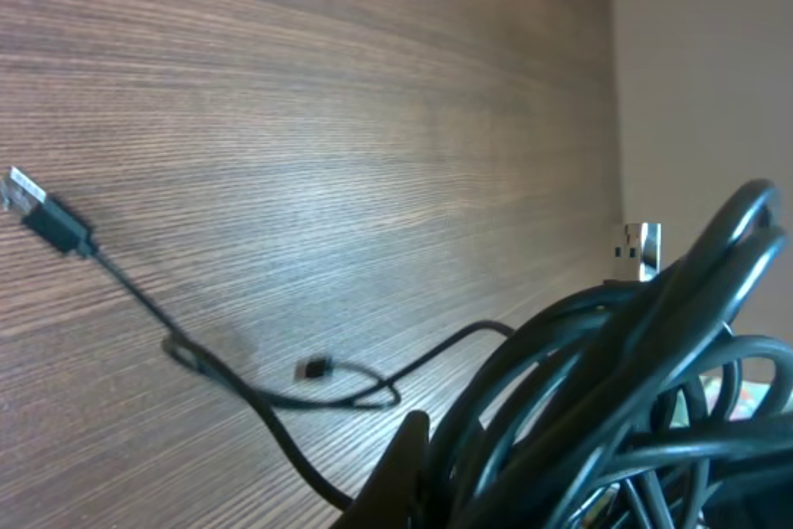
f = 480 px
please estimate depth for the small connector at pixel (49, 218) 20 centimetres.
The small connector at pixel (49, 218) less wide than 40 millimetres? Yes.
